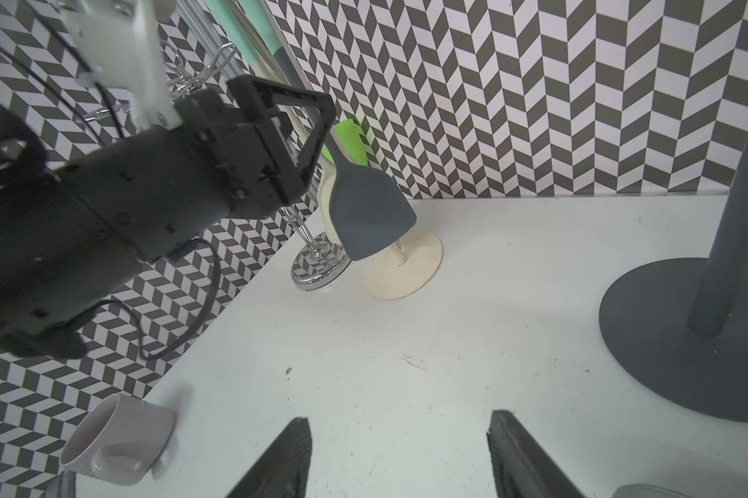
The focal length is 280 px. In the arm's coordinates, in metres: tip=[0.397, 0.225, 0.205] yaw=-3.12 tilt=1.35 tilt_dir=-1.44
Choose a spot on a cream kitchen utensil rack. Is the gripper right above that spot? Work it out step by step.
Cream kitchen utensil rack: at (413, 267)
Where the gripper would land: below the image
Gap right in the image ~ -0.029 m
Gap up in the image ~ 0.286 m
Image right, in the arm's axes = (cos(yaw), sin(yaw)) = (cos(-3.12), sin(-3.12)) = (-1.000, -0.022)
Image up, in the arm's axes = (-sin(yaw), cos(yaw)) = (0.022, -1.000)
Move = gap right * image right + gap up * image up = -0.029 * (-1.000, -0.022) + 0.286 * (0.022, -1.000) = (0.035, -0.285) m
Target = tip + move = (0.397, 0.225) + (0.035, -0.285) = (0.432, -0.060) m
Length of the move = sqrt(0.035**2 + (-0.285)**2) = 0.287 m
Lined up (within 0.02 m)? 0.287 >= 0.02, so no
